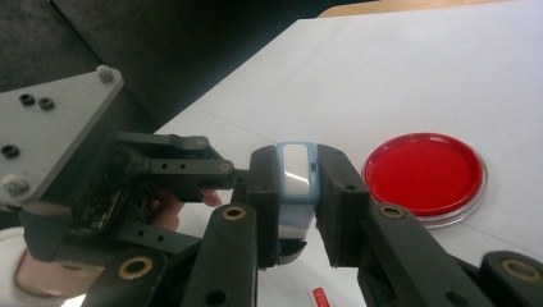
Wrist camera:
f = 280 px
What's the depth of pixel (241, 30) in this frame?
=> 121.6 cm
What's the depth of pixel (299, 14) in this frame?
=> 130.5 cm
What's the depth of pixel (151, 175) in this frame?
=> 14.9 cm
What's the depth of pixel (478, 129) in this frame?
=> 21.9 cm
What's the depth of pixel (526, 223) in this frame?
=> 16.1 cm
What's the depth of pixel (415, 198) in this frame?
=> 18.7 cm
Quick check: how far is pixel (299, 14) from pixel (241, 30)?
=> 29.8 cm
